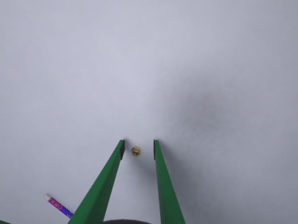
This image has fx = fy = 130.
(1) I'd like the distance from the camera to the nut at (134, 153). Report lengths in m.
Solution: 0.193 metres.
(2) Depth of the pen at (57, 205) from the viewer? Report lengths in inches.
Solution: 9.0 inches.
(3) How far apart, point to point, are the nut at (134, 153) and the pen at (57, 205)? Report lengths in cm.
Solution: 17.9 centimetres.
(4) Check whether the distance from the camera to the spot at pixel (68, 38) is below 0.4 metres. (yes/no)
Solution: Yes.
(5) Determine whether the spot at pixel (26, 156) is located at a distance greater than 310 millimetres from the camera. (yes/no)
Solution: No.
